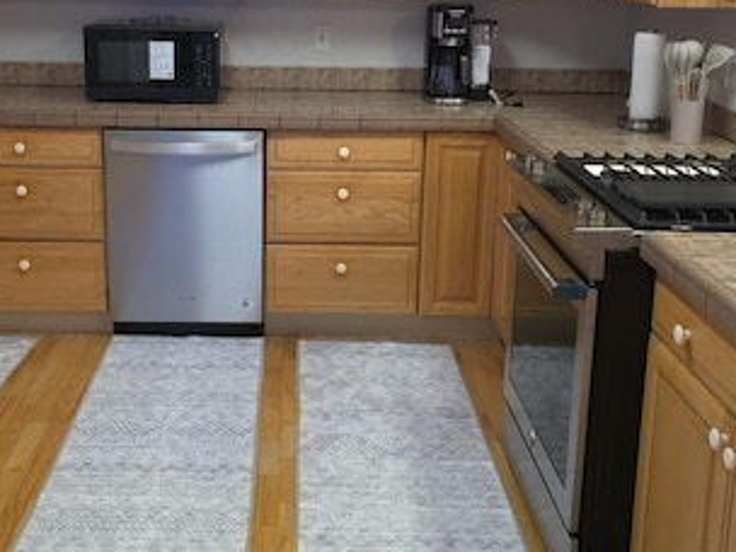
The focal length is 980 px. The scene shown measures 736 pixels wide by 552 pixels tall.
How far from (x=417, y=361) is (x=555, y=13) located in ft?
5.24

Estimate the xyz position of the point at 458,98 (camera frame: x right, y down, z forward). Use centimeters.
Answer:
(36, -72, 392)

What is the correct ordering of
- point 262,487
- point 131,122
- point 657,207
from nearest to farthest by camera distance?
1. point 657,207
2. point 262,487
3. point 131,122

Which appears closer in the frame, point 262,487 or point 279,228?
point 262,487

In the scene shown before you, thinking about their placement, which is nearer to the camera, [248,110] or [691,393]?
[691,393]

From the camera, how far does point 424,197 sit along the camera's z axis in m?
3.75

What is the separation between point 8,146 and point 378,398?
1660 mm

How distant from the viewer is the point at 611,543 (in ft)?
7.81

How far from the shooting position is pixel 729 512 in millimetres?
1825

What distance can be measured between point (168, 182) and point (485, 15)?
5.04 ft

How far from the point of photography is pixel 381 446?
3114 mm

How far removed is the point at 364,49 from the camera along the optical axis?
4139 mm

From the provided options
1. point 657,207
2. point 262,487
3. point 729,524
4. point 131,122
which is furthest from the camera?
point 131,122

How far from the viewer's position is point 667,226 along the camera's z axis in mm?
2170

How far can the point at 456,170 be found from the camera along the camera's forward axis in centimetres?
373

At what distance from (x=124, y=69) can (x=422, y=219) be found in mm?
1284

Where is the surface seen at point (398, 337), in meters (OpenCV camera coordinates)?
(0.11, 0.24, 3.99)

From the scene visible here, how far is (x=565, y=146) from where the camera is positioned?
3.03 m

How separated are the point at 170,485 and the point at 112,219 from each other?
1.24 m

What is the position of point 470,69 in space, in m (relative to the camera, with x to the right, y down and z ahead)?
(0.41, -0.83, 3.91)

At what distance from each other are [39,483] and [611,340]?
164 cm

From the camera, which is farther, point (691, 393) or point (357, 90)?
point (357, 90)

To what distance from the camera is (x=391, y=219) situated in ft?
12.4
